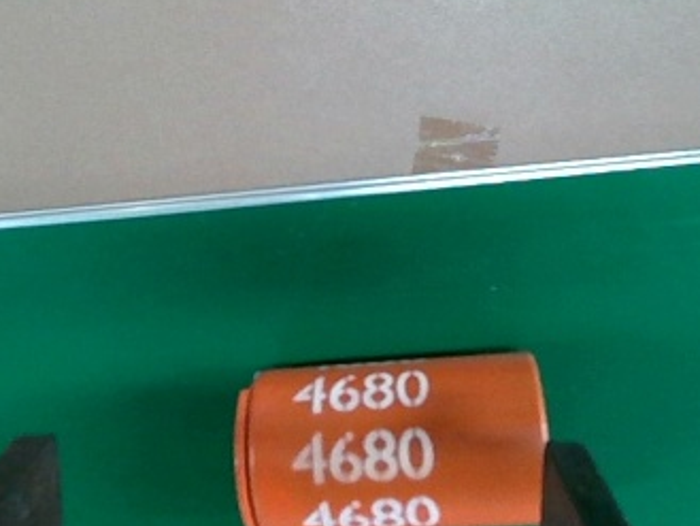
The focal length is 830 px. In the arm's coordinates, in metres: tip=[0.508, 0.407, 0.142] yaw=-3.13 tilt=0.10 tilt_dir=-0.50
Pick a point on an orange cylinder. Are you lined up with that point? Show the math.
Orange cylinder: pixel (392, 446)
Going straight down, the gripper lands at: (344, 358)
Error right in the picture ≈ 0.014 m
Error up in the picture ≈ -0.017 m
Picture right, in the arm's axes = (cos(yaw), sin(yaw)) = (cos(-3.13), sin(-3.13)) = (-1.000, -0.012)
Picture up, in the arm's axes = (-sin(yaw), cos(yaw)) = (0.012, -1.000)
Move = error right × picture right + error up × picture up = 0.014 × (-1.000, -0.012) + (-0.017) × (0.012, -1.000) = (-0.014, 0.017) m
Target = tip + move = (0.508, 0.407) + (-0.014, 0.017) = (0.494, 0.424) m
Distance to move = √((-0.014)² + 0.017²) = 0.022 m
Lined up (within 0.02 m)? 0.022 ≥ 0.02, so no
